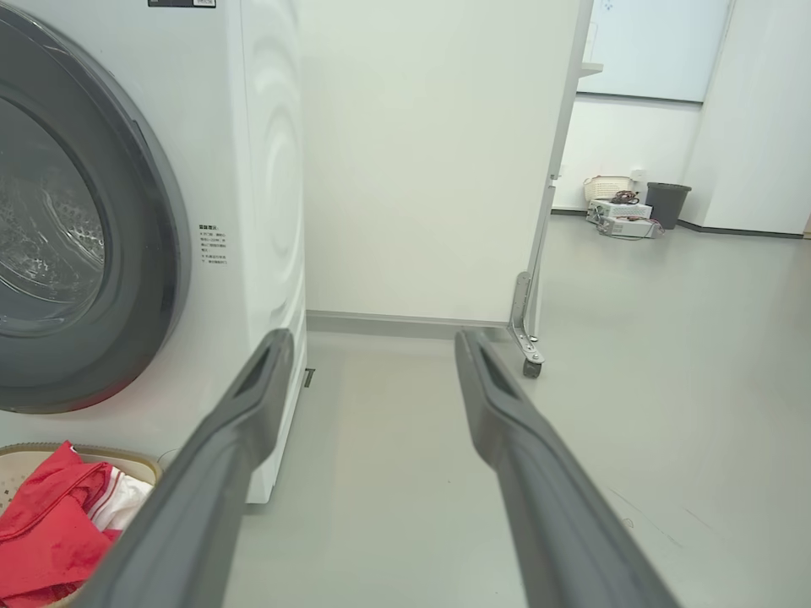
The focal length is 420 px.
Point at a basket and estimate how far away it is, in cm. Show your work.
Position in the image: (604, 187)
Edge pixels: (584, 190), (632, 184)
Size in the image = √((632 − 584)² + (190 − 184)²) = 48 px
Actual size ≈ 34.6 cm
Depth = focal length × actual size / size in the image = 420 × 34.6 / 48 = 302.8 cm
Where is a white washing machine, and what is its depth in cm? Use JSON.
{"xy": [59, 136], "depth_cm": 37.4}
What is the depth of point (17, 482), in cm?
58.7
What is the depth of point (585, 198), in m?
3.18
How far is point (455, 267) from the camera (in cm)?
114.1
